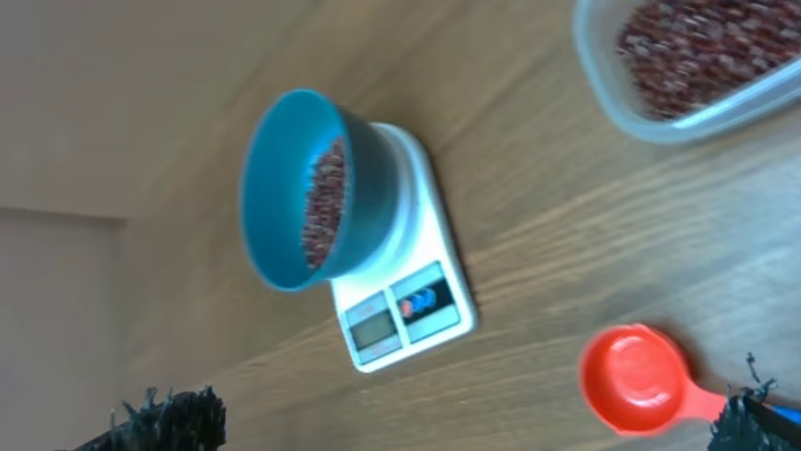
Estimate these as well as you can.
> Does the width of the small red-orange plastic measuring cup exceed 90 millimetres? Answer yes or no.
No.
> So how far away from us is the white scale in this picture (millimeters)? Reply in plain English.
Roughly 446 millimetres from the viewpoint.
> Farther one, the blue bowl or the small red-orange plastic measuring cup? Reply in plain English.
I think the blue bowl.
